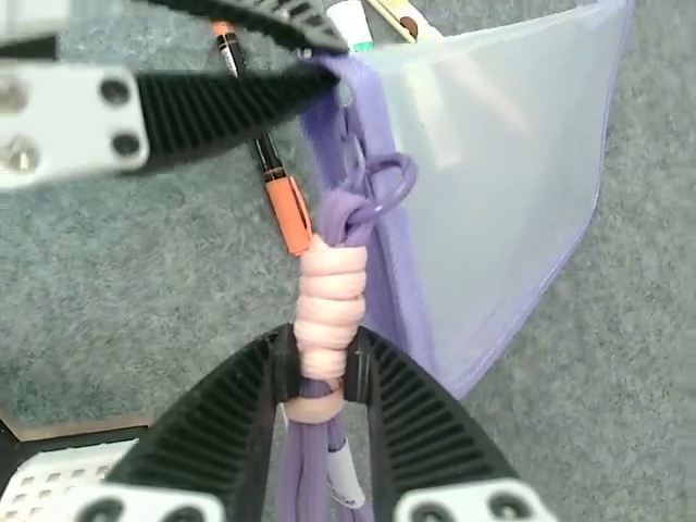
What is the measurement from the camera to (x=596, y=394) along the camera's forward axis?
324 millimetres

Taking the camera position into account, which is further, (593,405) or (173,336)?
(593,405)

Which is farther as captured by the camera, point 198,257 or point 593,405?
point 593,405

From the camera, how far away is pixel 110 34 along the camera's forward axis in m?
0.236

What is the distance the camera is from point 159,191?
24.8cm

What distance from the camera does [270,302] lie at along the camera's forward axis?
0.871ft

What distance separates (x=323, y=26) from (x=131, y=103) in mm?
58

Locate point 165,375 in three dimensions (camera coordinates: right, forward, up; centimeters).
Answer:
(-10.1, 25.6, -5.9)

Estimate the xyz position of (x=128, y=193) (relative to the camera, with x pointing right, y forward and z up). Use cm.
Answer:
(-11.4, 24.4, 3.4)

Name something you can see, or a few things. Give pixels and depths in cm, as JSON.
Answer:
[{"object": "green-capped pen", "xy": [350, 20], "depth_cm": 24.6}, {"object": "orange-capped marker", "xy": [281, 195], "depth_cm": 25.2}]

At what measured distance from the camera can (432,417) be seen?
9.5cm

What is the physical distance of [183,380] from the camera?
0.259 metres

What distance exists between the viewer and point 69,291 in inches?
9.52

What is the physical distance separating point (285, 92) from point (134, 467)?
0.320ft

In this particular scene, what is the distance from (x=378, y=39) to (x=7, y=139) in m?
0.221

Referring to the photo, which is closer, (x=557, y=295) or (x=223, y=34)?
(x=223, y=34)

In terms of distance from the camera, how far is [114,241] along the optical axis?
9.63 inches

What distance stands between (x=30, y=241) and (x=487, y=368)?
0.254 meters
